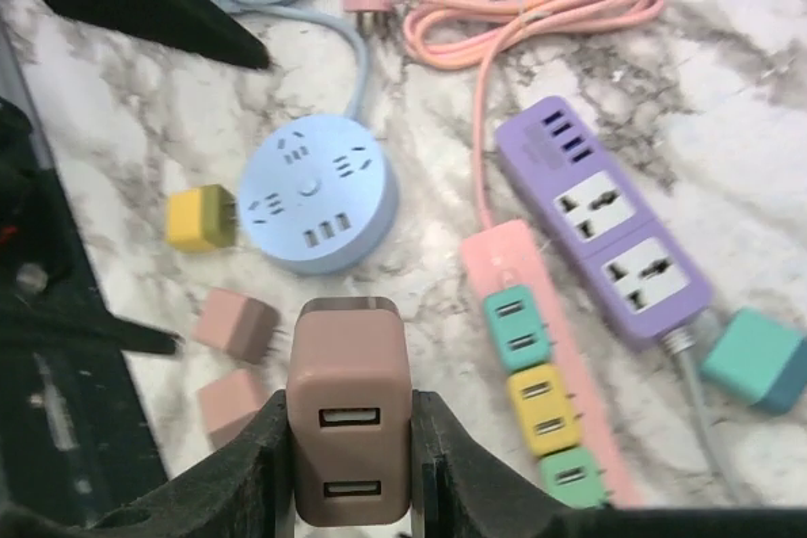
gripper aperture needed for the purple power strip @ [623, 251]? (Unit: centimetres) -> 5.3
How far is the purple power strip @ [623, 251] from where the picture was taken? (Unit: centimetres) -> 32.6
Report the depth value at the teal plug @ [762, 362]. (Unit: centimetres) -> 29.7
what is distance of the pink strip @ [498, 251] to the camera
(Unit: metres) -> 0.349
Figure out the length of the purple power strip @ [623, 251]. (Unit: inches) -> 6.2
